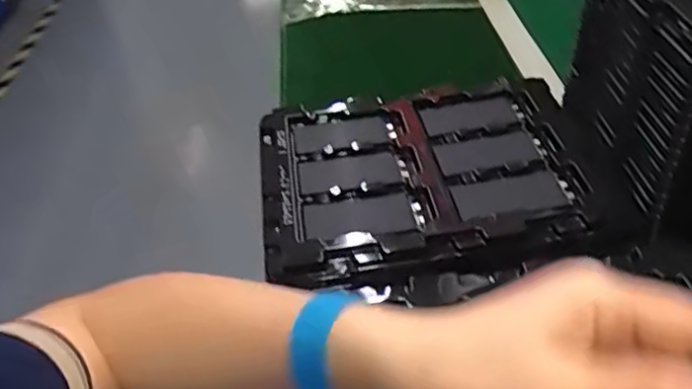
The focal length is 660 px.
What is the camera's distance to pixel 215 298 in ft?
1.159

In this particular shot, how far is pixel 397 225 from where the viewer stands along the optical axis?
509mm

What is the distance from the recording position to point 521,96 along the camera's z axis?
621mm

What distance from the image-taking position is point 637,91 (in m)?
0.535

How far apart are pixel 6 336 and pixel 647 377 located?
298mm

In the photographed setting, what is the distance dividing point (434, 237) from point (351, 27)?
61.4cm

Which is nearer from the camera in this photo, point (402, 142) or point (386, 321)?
point (386, 321)

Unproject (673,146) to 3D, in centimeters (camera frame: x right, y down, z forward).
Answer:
(24.4, -3.6, 49.3)

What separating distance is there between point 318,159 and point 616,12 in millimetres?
286

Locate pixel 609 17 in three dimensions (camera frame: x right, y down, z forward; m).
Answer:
(0.231, -0.156, 0.581)

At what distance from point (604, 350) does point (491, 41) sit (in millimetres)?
813

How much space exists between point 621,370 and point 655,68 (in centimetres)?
34.2

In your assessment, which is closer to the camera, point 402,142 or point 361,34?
point 402,142

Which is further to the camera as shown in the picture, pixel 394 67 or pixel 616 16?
pixel 394 67

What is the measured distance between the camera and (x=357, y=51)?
3.445 feet

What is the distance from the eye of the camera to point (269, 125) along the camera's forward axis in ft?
2.031

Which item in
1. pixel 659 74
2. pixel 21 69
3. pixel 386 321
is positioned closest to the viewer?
pixel 386 321

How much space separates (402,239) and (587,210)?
138 mm

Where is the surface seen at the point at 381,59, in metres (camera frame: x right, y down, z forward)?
(0.057, -0.218, 1.068)

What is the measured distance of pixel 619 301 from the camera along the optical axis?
0.250 m

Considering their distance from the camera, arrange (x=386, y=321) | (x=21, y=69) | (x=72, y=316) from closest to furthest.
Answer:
(x=386, y=321) < (x=72, y=316) < (x=21, y=69)

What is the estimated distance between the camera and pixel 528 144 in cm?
56.8

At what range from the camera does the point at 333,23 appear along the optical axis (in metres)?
1.021
